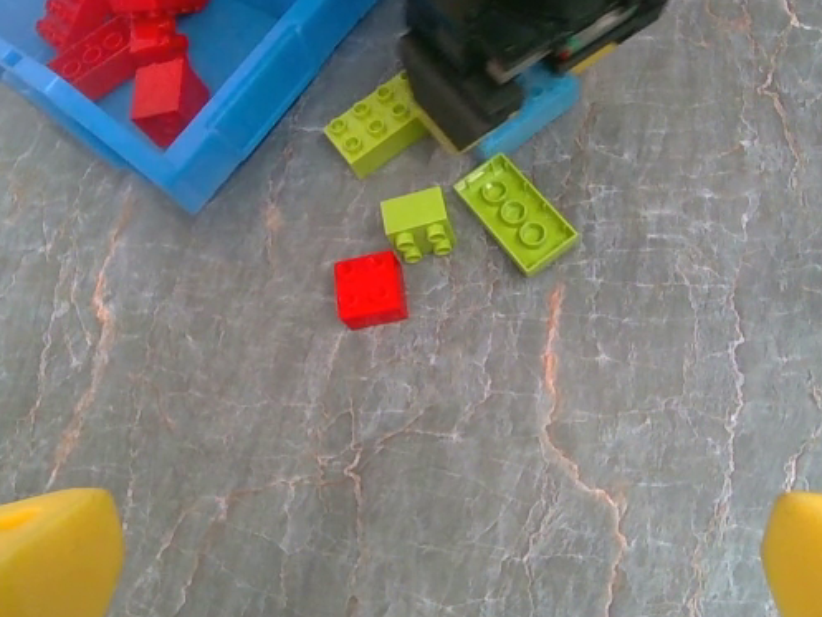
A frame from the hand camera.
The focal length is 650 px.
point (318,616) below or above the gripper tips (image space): Below
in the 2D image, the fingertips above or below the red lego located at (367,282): Below
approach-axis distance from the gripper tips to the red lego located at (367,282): 0.222 metres
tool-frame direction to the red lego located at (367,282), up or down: Down
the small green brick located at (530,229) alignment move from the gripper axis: Right 0.045 metres, down 0.049 metres
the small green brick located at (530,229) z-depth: 0.330 metres
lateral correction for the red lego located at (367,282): Left 0.036 metres
